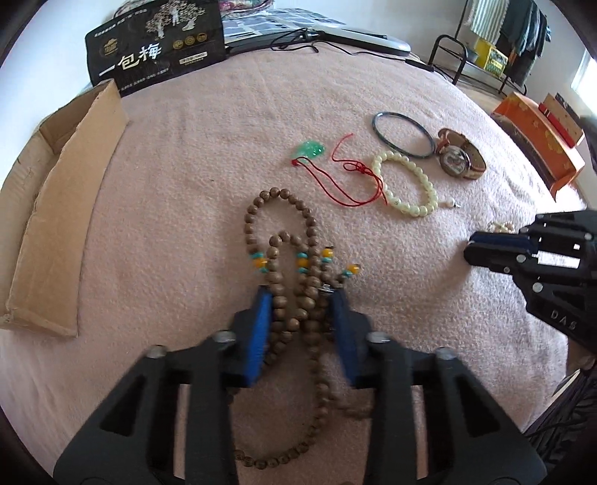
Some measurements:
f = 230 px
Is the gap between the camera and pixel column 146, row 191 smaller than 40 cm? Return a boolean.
True
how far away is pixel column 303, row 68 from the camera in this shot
26.4 cm
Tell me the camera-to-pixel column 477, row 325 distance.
11.3 cm
